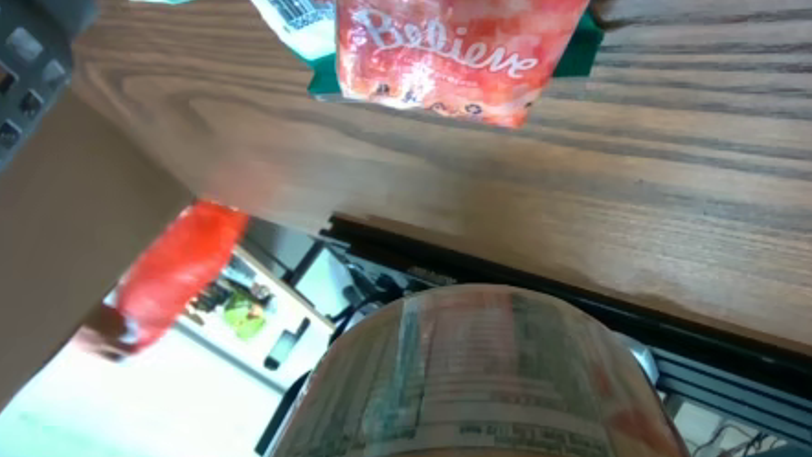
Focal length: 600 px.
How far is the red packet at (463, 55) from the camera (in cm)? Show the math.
Real size: about 5.4 cm
Edge pixels: (338, 55), (559, 55)
Size in pixels = 559 - 338 = 221 px
Distance = focal length * real size / size in pixels = 600 * 5.4 / 221 = 14.7 cm
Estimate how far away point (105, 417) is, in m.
2.297
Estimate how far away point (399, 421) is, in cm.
7.0
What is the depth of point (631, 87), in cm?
17.4
